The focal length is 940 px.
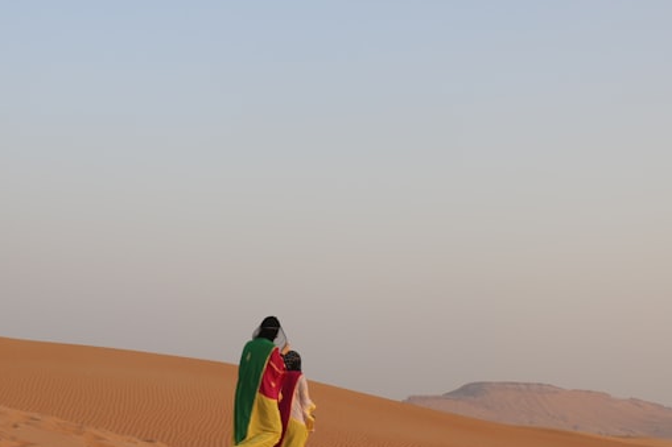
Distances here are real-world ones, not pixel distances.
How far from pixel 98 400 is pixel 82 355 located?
24.4 feet

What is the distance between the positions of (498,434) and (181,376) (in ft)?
31.8

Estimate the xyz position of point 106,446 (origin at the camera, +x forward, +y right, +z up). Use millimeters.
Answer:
(7669, -1930, -1879)

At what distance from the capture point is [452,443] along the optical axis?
81.0ft

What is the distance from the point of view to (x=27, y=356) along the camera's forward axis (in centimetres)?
2864

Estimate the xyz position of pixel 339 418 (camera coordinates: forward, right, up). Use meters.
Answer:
(26.22, 0.10, -5.50)

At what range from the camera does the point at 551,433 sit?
30.6 m

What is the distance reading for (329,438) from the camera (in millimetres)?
23134

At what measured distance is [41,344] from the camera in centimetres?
3227

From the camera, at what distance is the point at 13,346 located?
3054cm

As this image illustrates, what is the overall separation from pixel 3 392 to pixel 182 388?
4980 mm

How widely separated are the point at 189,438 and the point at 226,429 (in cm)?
118

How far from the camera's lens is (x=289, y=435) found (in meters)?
10.1

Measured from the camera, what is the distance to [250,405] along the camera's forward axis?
9958mm

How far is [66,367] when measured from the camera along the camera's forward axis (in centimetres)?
2739

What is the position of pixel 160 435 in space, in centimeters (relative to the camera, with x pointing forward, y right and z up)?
(2169, -415, -503)

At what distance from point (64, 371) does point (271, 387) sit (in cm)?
1828
